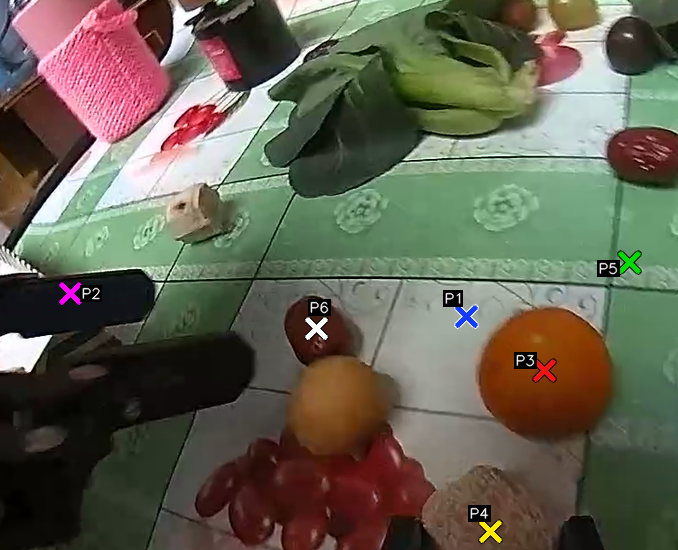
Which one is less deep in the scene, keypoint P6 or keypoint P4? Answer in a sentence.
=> Between keypoint P6 and keypoint P4, the lens is nearest to keypoint P4.
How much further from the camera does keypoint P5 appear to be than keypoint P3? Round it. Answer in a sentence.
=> The camera's distance to keypoint P5 is greater than its distance to keypoint P3 by 0.04 m.
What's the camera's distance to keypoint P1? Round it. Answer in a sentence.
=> The camera sees keypoint P1 at a depth of 0.17 m.
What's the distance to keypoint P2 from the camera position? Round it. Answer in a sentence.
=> The camera depth at keypoint P2 is 0.17 m.
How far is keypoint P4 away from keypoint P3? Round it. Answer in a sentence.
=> The vector from keypoint P4 to keypoint P3 has a length of 0.04 m.
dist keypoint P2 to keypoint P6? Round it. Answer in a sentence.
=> Keypoint P2 and keypoint P6 are 0.09 m apart.
